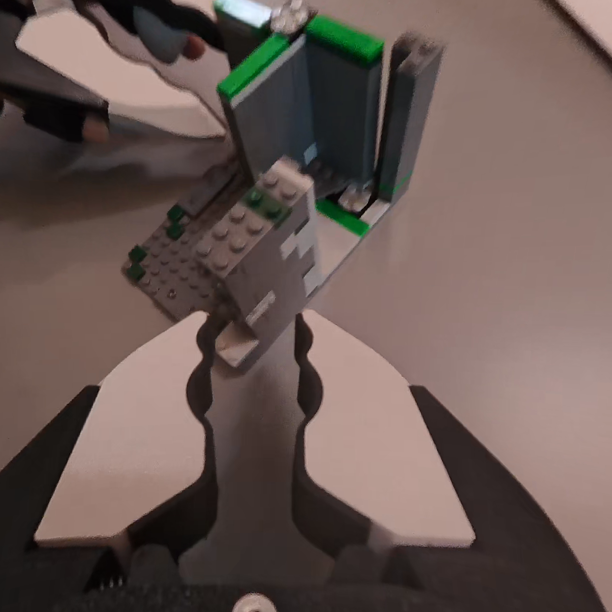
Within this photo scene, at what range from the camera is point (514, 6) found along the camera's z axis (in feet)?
0.86

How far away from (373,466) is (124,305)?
0.18 metres

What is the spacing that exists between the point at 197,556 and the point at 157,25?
259mm

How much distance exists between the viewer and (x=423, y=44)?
0.501ft

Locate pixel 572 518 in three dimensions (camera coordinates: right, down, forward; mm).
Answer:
(98, 81, 156)

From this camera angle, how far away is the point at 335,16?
277mm

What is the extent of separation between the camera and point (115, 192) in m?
0.24

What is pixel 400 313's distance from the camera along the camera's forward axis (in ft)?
0.64

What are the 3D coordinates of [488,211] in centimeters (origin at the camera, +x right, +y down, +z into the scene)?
(8.5, -4.4, 21.1)

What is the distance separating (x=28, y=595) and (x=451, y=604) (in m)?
0.06

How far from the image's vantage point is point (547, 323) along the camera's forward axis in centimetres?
18.7

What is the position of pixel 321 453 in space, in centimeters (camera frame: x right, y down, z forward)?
(0.2, 2.9, 7.5)

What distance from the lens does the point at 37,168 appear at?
25.5 cm

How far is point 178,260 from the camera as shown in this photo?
0.21m

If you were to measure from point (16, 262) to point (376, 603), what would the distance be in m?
0.27

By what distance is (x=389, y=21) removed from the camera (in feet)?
0.88
